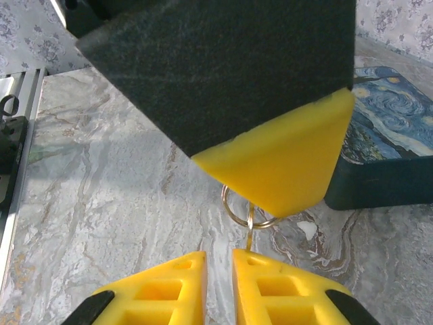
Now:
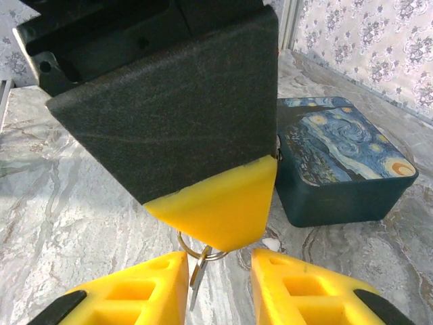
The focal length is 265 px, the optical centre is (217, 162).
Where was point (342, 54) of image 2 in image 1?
[384, 21]
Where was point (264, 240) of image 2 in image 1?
[299, 223]
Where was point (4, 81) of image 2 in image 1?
[38, 70]
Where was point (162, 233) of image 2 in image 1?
[191, 216]
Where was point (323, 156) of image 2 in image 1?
[366, 132]
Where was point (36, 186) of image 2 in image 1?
[69, 169]
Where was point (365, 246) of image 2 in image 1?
[414, 231]
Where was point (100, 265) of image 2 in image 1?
[131, 246]
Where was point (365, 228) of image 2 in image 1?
[414, 212]
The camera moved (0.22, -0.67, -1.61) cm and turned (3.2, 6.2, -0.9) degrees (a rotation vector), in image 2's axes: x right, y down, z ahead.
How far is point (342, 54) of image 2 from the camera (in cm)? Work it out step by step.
In image 1: (384, 21)
Lens distortion: small
Corrected for the turn = (384, 21) rotated by (-3.2, -6.2, 0.9) degrees = (345, 49)
Parallax in y = 49 - 54 = -5 px, too small to triangulate
Depth ≈ 64.7 cm
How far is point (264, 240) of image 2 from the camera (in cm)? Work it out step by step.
In image 1: (299, 223)
Lens distortion: small
Corrected for the turn = (299, 223) rotated by (-3.2, -6.2, 0.9) degrees = (268, 238)
Parallax in x = 268 - 264 = 4 px, too small to triangulate
Depth ≈ 29.3 cm
